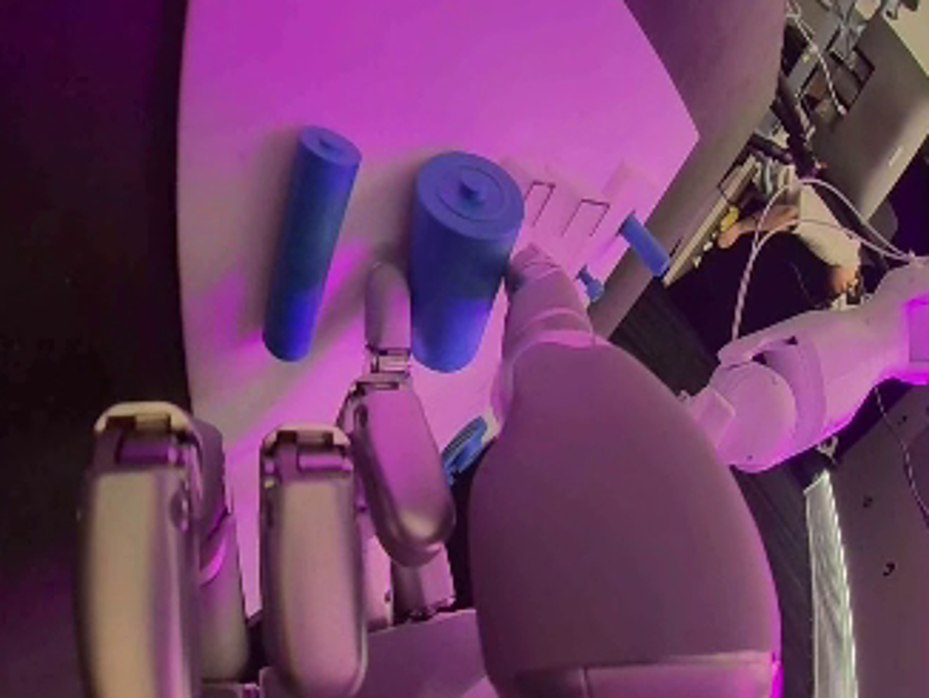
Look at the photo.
Reading the scene left to right like a line of text, which comes first, the slimmer blue peg or the fat cylinder at pixel <463, 263>?
(1) the fat cylinder (2) the slimmer blue peg
2
Splitting the picture with one vertical line so the slimmer blue peg and the fat cylinder at pixel <463, 263> land on different sides, which side gets the slimmer blue peg: right or left?
(1) right (2) left
2
